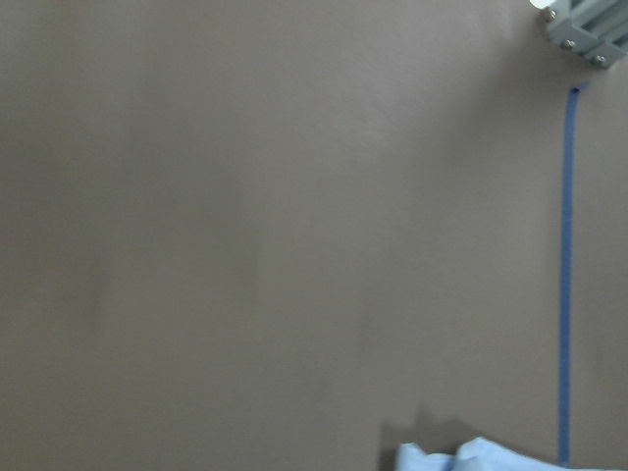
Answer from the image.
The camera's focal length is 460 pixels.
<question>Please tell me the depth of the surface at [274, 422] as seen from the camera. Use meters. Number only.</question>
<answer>0.247</answer>
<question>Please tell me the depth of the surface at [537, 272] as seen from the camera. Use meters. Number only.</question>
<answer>0.326</answer>
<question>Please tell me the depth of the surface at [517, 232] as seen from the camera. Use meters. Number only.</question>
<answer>0.326</answer>
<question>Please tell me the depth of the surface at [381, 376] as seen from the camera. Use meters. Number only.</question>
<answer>0.272</answer>
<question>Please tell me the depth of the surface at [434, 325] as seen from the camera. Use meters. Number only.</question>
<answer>0.290</answer>
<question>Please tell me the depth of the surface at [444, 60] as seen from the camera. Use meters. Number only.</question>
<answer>0.330</answer>
